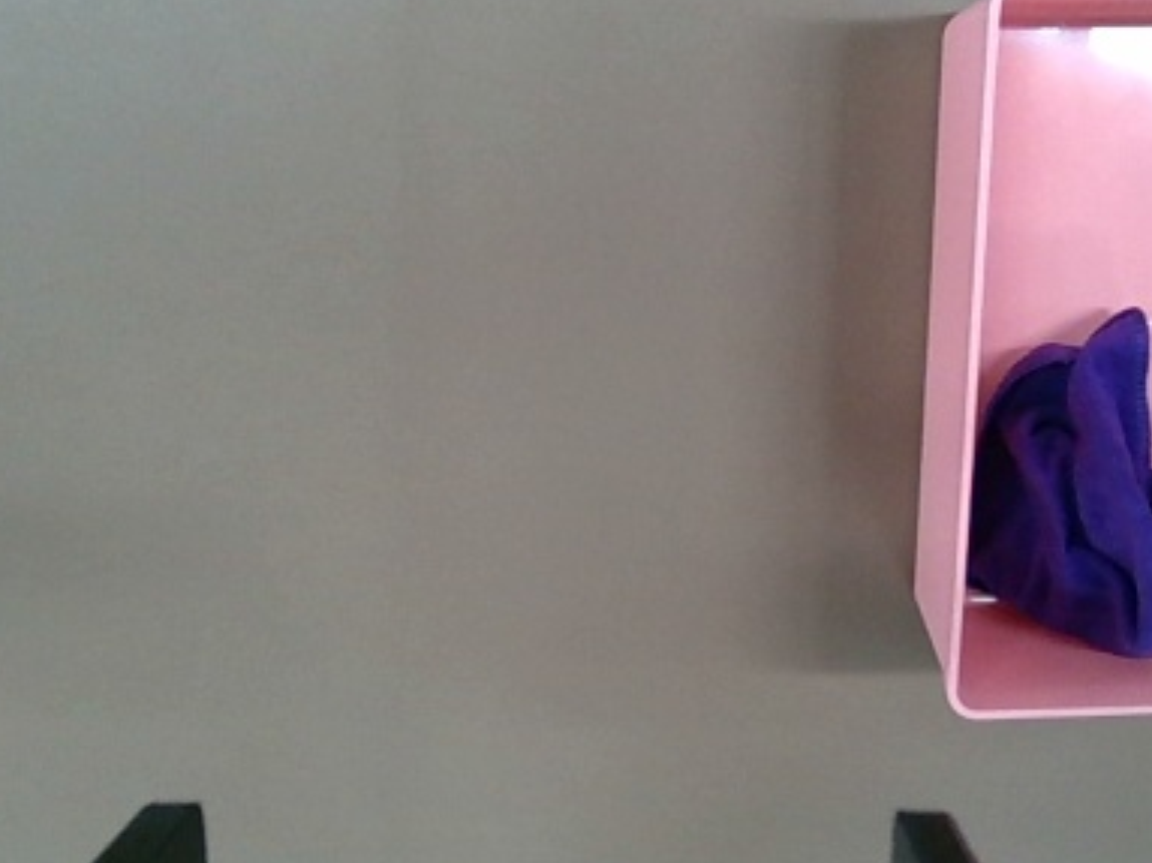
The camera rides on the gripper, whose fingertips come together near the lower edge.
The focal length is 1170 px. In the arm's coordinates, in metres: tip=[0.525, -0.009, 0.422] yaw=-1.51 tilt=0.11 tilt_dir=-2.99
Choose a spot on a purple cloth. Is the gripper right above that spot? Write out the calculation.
Purple cloth: pixel (1096, 542)
Spot straight below the gripper: (598, 338)
Error right in the picture ≈ 0.226 m
Error up in the picture ≈ -0.086 m
Picture right, in the arm's axes = (cos(yaw), sin(yaw)) = (cos(-1.51), sin(-1.51)) = (0.061, -0.998)
Picture up, in the arm's axes = (-sin(yaw), cos(yaw)) = (0.998, 0.061)
Move = error right × picture right + error up × picture up = 0.226 × (0.061, -0.998) + (-0.086) × (0.998, 0.061) = (-0.072, -0.231) m
New position = tip + move = (0.525, -0.009) + (-0.072, -0.231) = (0.453, -0.240) m
Distance to move = √((-0.072)² + (-0.231)²) = 0.242 m
Lined up (within 0.02 m)? 0.242 ≥ 0.02, so no
